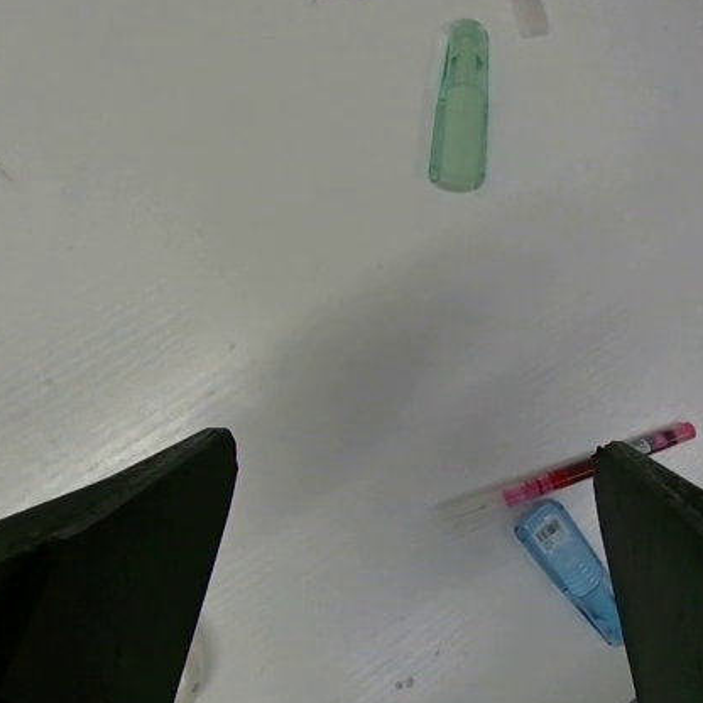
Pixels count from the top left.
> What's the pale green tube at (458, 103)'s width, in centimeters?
2.6 cm
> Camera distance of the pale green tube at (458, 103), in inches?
12.7 in
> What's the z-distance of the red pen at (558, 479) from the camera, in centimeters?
33.1 cm
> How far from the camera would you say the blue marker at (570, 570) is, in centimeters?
32.4 cm
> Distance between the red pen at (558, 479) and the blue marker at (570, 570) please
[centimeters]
4.4 cm
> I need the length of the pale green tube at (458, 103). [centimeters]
8.5 cm
